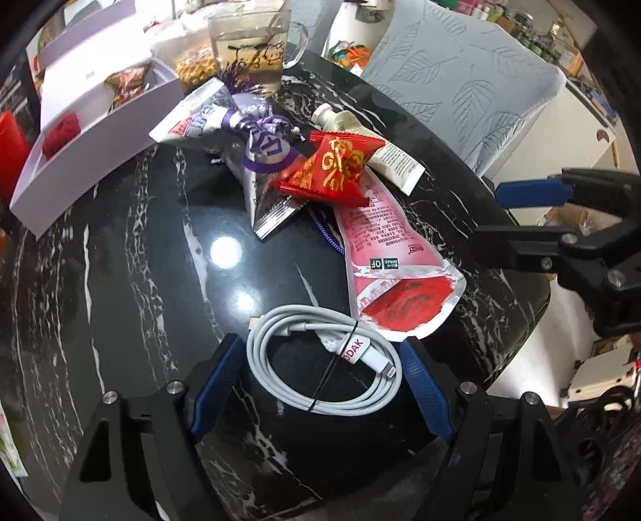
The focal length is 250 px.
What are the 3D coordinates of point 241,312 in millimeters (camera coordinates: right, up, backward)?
(-42, -22, -128)

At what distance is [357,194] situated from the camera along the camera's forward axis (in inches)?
5.28

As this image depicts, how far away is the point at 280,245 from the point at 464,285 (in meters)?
0.113

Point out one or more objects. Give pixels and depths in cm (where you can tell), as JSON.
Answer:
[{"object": "coiled white cable", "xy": [325, 365]}, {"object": "black marble table", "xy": [120, 261], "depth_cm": 13.1}]

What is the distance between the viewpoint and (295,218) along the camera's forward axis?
15.6 centimetres

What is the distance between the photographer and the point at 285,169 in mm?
140

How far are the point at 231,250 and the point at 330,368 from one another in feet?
0.292

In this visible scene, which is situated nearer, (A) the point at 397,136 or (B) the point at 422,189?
(B) the point at 422,189

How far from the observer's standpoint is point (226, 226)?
0.149 metres

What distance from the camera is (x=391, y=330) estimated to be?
119 millimetres

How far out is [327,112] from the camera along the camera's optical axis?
0.575 feet

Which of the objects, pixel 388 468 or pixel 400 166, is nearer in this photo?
pixel 388 468

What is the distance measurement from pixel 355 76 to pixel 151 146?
298 millimetres

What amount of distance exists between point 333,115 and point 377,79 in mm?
458

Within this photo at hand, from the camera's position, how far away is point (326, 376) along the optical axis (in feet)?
0.389

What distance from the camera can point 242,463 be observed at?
94 mm

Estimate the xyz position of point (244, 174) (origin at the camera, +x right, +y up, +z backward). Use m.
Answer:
(-0.045, 0.058, -0.135)

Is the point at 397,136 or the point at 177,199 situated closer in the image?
the point at 177,199
